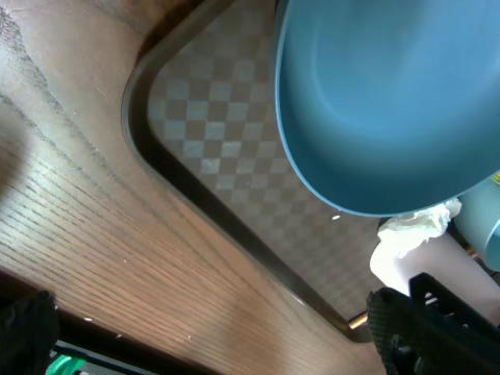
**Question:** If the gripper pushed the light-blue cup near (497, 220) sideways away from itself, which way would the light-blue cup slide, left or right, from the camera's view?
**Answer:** right

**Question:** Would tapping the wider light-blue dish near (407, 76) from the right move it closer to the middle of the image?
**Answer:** yes

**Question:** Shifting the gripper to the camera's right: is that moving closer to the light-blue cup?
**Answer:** yes

